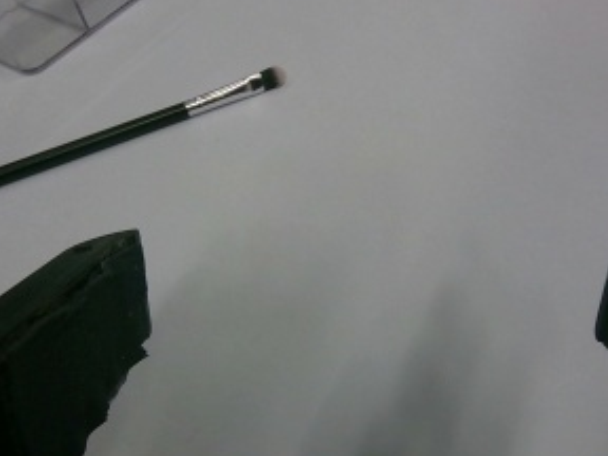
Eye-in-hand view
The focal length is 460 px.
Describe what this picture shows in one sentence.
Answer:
A thin brush with a black handle and a silver collar lies on a plain white surface, near the corner of a clear plastic container with dividers.
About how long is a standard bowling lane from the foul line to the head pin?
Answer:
About 18 metres (60 feet)
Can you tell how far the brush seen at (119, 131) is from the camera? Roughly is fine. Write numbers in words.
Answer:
twenty-two centimetres
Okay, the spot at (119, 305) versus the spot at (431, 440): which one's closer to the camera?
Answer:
the spot at (119, 305)
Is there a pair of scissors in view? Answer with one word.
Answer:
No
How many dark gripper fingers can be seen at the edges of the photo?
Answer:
Two gripper fingers can be seen.
